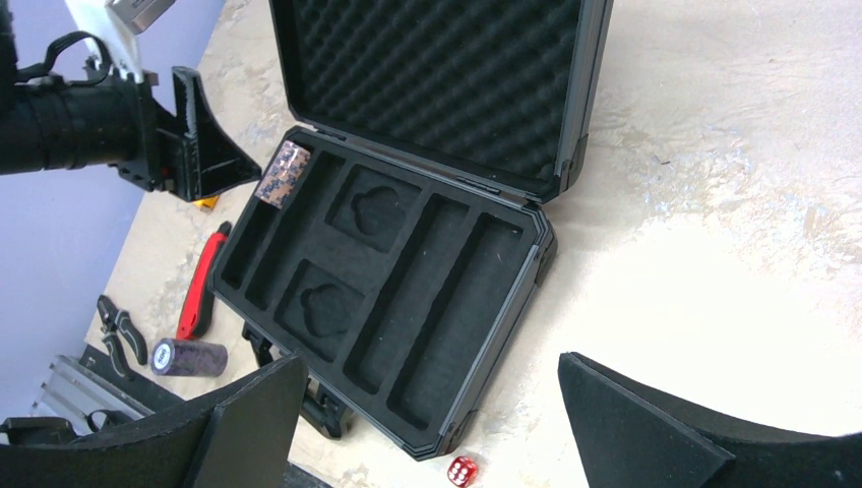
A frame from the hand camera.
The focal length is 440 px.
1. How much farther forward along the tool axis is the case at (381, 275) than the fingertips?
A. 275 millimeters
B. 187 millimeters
B
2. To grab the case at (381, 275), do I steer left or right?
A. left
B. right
A
